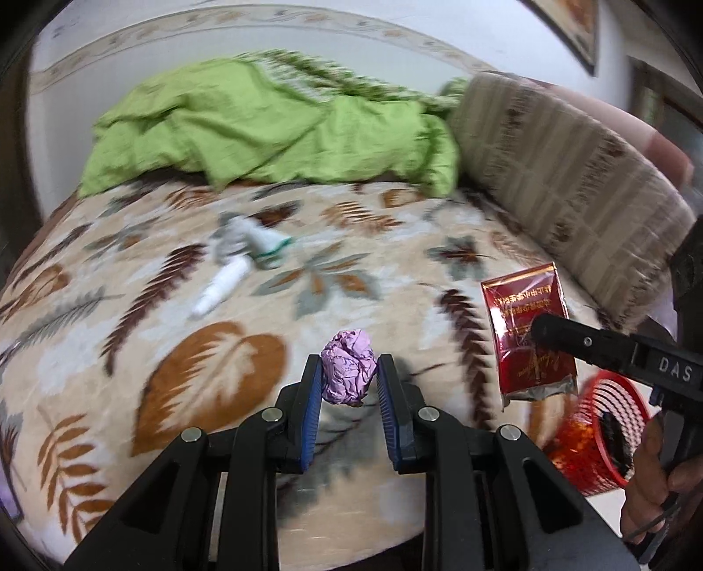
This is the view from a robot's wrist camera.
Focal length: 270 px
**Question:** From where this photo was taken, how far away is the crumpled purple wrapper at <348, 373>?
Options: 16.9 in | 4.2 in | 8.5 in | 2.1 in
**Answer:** 4.2 in

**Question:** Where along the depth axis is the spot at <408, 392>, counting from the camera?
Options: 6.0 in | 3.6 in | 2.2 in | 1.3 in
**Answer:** 3.6 in

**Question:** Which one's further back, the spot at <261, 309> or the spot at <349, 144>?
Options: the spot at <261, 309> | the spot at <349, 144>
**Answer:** the spot at <349, 144>

